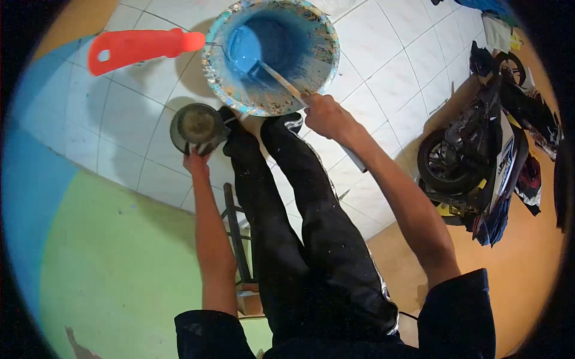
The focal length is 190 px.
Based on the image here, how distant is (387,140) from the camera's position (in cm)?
98.7

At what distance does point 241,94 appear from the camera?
407 mm

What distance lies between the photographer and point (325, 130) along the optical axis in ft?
0.891

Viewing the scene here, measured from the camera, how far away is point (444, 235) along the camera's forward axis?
0.183 m

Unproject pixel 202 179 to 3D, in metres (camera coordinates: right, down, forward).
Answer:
(-0.211, -0.018, 0.430)

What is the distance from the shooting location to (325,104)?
0.275 meters

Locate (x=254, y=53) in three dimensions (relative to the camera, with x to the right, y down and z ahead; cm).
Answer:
(-11.4, -46.5, 51.8)

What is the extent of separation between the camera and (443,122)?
1.013m

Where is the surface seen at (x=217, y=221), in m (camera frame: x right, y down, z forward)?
(-0.151, 0.077, 0.380)

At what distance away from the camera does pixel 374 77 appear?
663mm

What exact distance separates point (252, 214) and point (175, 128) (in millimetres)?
353

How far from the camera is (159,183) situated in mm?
817

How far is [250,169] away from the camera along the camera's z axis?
0.523 metres
